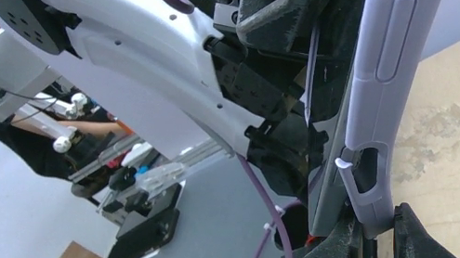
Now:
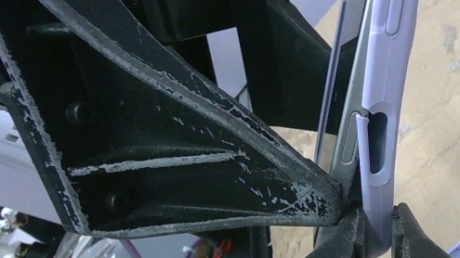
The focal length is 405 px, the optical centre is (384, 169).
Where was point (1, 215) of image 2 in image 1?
[71, 99]
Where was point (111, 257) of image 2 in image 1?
[181, 182]
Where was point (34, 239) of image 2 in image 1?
[89, 131]
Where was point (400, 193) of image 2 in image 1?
out of view
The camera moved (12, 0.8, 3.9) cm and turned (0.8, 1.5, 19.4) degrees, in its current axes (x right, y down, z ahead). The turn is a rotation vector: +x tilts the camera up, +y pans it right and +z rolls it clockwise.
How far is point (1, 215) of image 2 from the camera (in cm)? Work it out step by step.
Same point in image 1: (71, 99)
Lens distortion: too large to triangulate
Depth by eye ≈ 128.4 cm
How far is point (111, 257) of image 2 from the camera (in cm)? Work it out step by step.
Same point in image 1: (181, 182)
Lens distortion: small
Corrected for the turn = (181, 182) rotated by (-0.8, -1.5, -19.4) degrees = (185, 257)
Disparity in x = 185 − 111 = 74 px
Pixels from centre = 185 − 384 = -199 px
Depth = (focal length × move right − pixels from centre × move ahead) ÷ disparity = (405 × 12 − (-199) × 3.9) ÷ 74 = (4860 − (-776.1)) ÷ 74 = 5636.1 ÷ 74 = 76.2 cm
